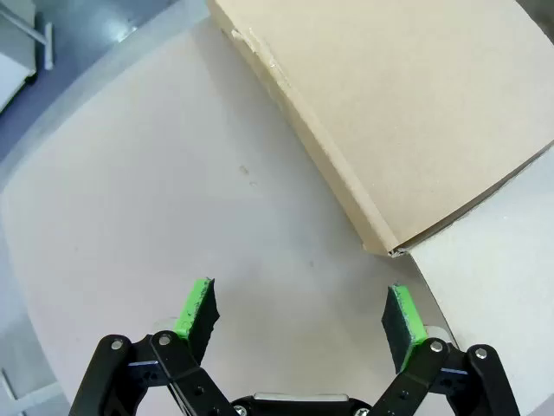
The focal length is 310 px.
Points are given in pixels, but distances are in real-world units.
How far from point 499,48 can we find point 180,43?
28.3cm

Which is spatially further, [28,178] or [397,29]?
[28,178]

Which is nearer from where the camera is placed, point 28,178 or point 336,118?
point 336,118

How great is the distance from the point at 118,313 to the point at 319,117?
0.827 ft

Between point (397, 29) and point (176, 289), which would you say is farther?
point (176, 289)

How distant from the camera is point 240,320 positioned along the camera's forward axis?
0.244 m

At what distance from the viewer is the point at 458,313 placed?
11.9 centimetres

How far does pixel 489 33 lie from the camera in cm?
13.2

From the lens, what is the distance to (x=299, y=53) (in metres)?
0.147

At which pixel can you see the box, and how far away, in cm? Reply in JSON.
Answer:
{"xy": [408, 113], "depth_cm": 13.5}

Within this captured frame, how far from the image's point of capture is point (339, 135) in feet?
0.455

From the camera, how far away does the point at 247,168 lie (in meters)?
0.255

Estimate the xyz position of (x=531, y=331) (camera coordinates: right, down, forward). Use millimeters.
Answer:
(127, 59, 111)

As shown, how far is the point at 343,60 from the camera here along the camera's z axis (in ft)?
0.469

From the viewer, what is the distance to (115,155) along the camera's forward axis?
0.278 m

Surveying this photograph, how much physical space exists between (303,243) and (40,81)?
1791 mm

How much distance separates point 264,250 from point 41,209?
268 mm

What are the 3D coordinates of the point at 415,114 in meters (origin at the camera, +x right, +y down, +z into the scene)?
(0.065, -0.046, 0.135)
